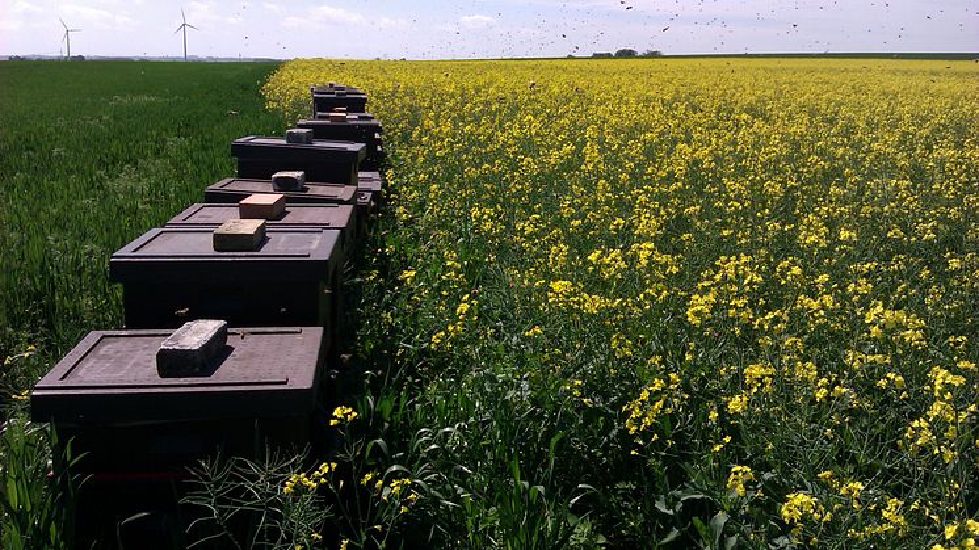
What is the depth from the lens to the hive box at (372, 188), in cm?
745.7
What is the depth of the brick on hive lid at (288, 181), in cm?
522.7
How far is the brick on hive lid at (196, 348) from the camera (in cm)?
273.2
